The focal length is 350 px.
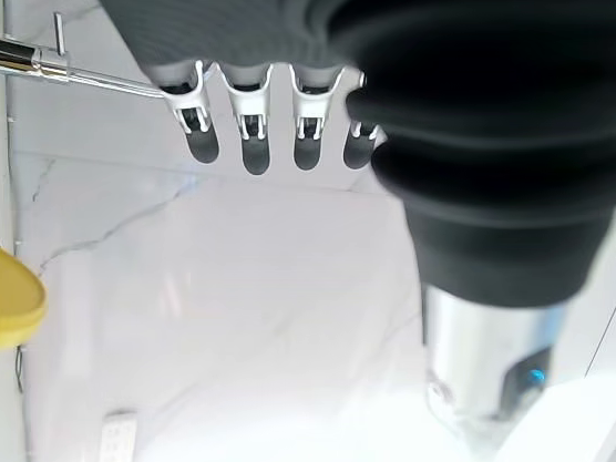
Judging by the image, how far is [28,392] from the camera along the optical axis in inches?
25.99

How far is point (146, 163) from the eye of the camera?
0.65 m

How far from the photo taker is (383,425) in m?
1.18

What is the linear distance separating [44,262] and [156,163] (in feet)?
0.88

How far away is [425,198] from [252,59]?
5.3 centimetres

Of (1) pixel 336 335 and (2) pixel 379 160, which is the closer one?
(2) pixel 379 160

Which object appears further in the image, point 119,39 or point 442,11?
point 119,39

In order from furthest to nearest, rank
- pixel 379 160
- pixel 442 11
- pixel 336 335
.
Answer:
pixel 336 335, pixel 379 160, pixel 442 11

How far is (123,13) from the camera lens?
0.07 meters

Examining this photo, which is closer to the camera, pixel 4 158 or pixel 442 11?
pixel 442 11

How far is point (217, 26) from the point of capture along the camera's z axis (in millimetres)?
72

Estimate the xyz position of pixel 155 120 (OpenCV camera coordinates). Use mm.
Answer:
(-284, -206, 634)

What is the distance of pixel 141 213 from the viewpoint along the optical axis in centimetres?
66.6

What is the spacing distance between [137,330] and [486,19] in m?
0.82

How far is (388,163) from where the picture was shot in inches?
2.67

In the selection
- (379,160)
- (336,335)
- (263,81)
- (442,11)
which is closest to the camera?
(442,11)

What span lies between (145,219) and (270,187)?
10.46 inches

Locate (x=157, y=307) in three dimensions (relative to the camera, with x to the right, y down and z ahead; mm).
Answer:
(-326, 165, 730)

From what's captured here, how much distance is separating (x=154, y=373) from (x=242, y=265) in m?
0.32

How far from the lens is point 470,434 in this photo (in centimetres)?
9.7

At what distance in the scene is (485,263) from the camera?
6.4cm

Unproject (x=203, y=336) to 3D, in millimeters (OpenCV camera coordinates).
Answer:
(-248, 248, 794)

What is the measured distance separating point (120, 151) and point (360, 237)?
0.58m
